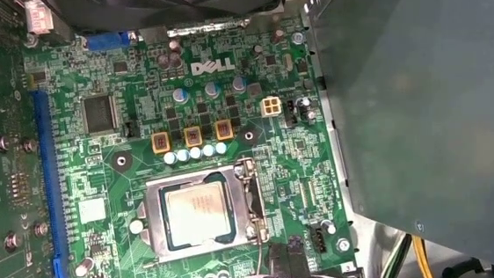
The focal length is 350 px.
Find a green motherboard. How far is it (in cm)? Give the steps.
Pixel: (156, 120)
Edges: (60, 181), (331, 155)
Size in the image = sqrt((331 - 60)**2 + (181 - 155)**2) = 272 px
Real size ~ 16.0 cm
Distance = focal length * real size / size in the image = 350 * 16.0 / 272 = 20.6 cm
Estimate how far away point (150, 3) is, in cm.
15.8
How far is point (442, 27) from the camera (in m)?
0.117
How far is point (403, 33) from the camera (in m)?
0.140
